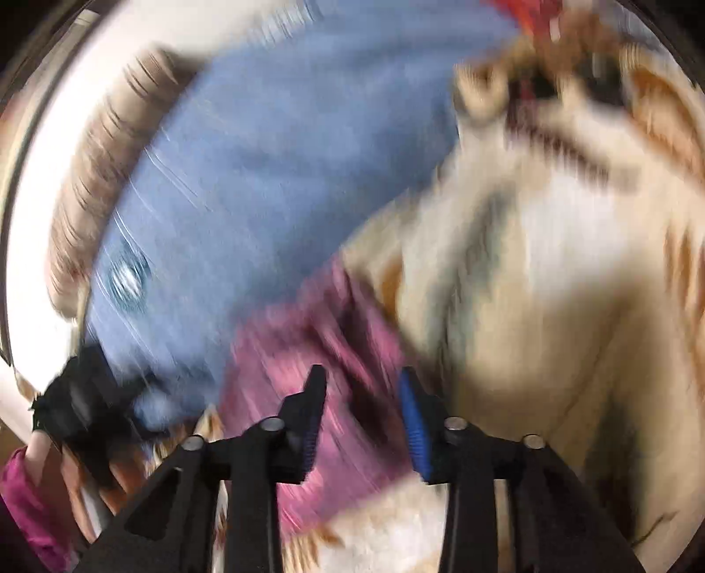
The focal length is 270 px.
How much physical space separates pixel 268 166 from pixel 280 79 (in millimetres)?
150

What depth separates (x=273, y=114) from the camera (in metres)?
0.310

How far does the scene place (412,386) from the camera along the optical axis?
10.4 centimetres

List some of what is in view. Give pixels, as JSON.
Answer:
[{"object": "cream wall", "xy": [40, 221]}]

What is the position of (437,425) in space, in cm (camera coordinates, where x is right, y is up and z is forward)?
(2.7, -4.1, 8.0)

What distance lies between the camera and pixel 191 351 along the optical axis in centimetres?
41.4

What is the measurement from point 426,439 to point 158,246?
480 mm

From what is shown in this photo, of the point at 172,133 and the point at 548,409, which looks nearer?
the point at 548,409

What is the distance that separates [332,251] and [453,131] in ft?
0.839

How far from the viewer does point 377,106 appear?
1.001 feet

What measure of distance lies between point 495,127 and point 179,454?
0.412 meters

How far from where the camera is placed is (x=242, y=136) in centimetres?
31.9

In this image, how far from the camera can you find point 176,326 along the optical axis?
15.83 inches

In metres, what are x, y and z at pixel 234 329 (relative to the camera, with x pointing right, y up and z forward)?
(-0.197, -0.045, 0.403)

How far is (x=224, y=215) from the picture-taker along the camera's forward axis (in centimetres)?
35.1

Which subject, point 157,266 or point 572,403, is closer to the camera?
point 572,403

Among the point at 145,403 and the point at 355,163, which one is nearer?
the point at 355,163

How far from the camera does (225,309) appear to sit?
0.393 m
